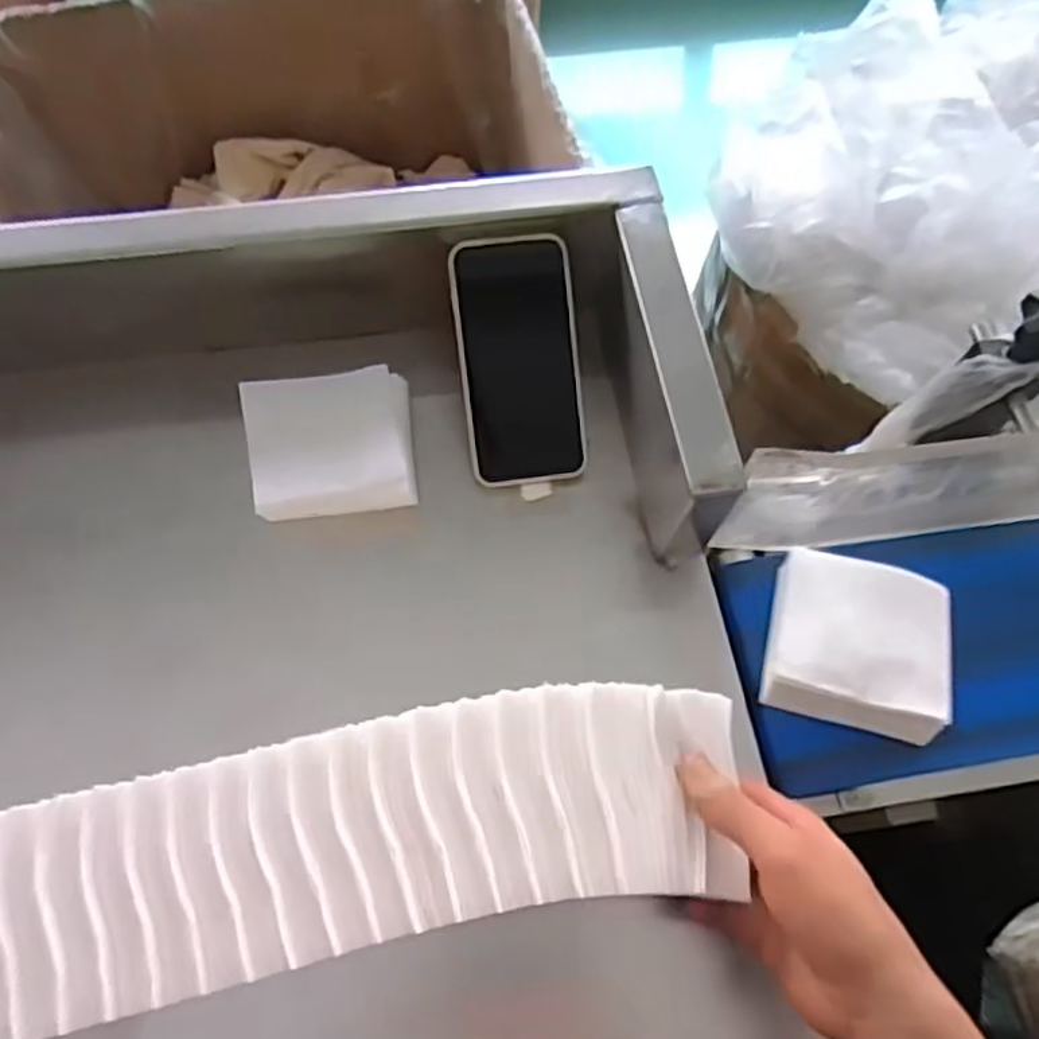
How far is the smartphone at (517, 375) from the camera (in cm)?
53.7
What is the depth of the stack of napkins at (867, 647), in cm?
49.6
